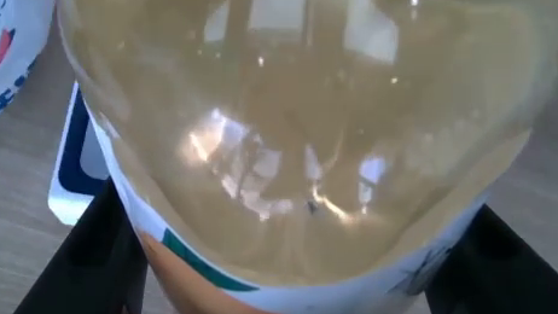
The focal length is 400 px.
Depth reading at the scanner located at 77,155? No need to be exact.
10 in

So how far away from us is the spot at 36,227 in this picture? No need to be exact.
11 in

what is distance of the spot at 551,220 to the camera
No need to be exact.
17 in

How much farther off is the spot at 556,172 than the spot at 13,155? No need to be exact.
6 in

What's the 3D distance the spot at 13,155 to the scanner located at 77,155? No need to be exact.
3 in

Report the point-to-point distance between the spot at 518,170 and the spot at 551,220. No need to be exact.
2 in

